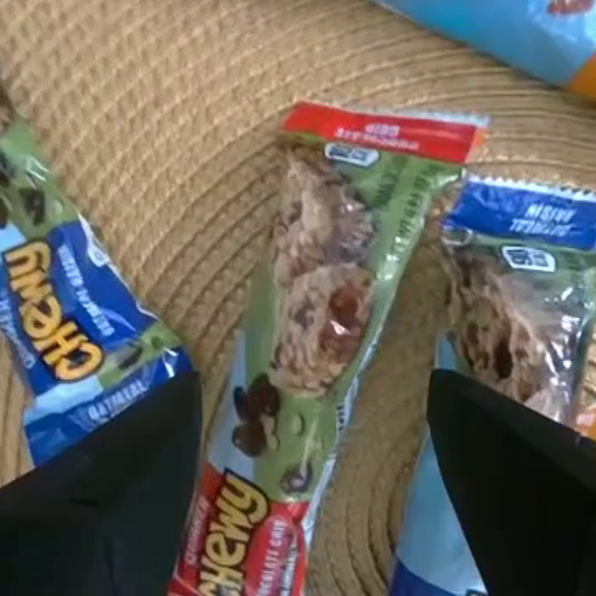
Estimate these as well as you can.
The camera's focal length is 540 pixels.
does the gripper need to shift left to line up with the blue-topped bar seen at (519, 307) No.
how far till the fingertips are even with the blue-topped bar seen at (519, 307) Still 0.6 cm.
